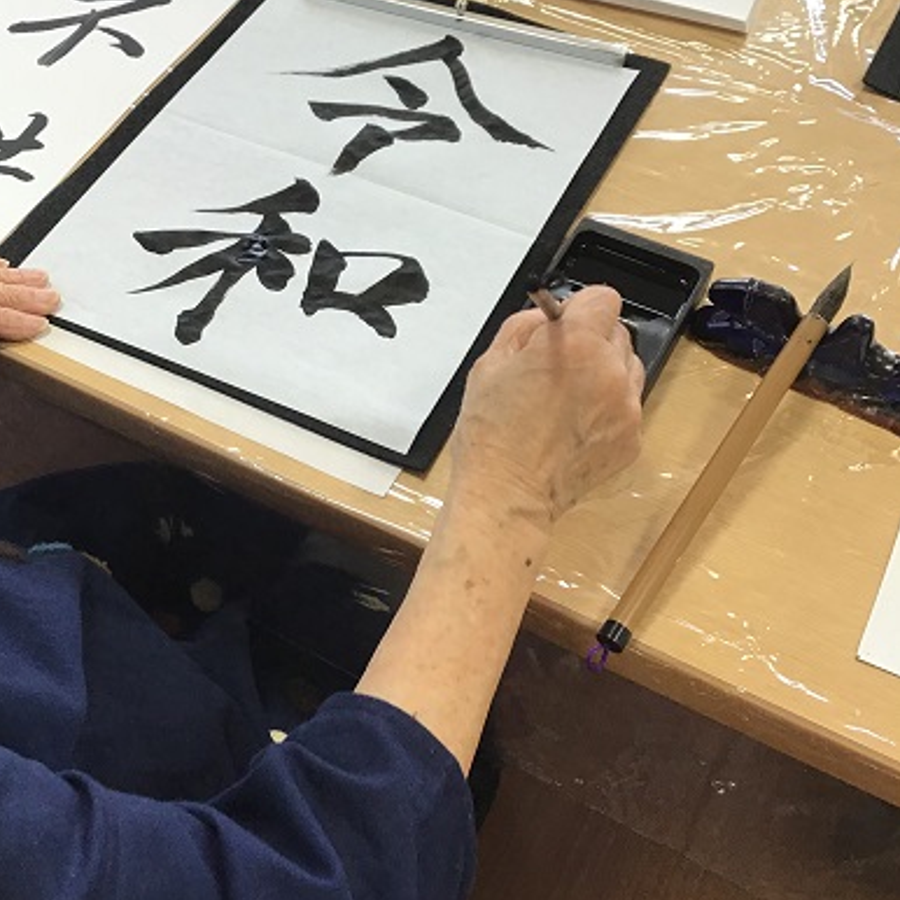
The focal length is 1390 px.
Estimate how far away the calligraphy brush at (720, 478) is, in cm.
64.8
